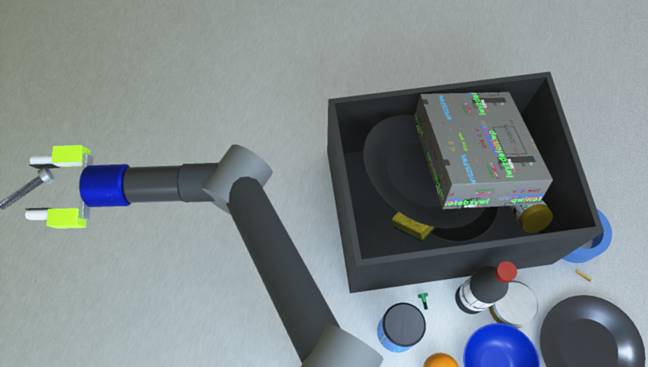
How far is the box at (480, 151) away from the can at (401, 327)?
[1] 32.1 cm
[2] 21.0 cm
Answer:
[1]
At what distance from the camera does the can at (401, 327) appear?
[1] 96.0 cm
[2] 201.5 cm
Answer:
[1]
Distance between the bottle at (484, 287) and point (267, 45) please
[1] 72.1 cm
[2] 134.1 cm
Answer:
[1]
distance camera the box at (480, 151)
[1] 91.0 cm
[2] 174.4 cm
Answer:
[1]
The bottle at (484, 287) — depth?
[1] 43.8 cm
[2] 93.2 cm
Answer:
[2]
